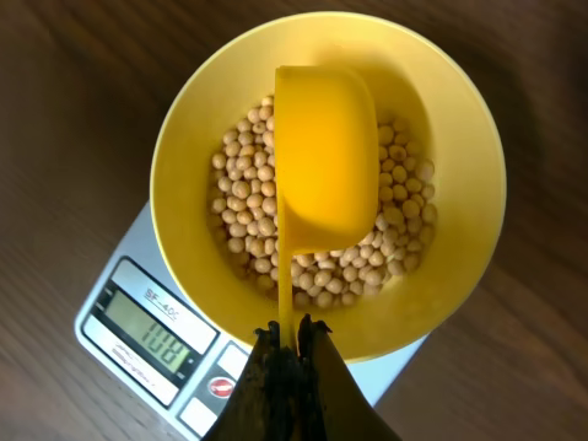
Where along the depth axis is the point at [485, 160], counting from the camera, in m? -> ~0.128 m
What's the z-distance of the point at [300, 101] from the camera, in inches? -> ~4.6 in
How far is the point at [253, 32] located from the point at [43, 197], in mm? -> ~184 mm
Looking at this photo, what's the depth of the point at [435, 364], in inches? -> ~8.0 in
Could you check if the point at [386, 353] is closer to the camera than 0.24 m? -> yes
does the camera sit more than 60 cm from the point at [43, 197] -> no
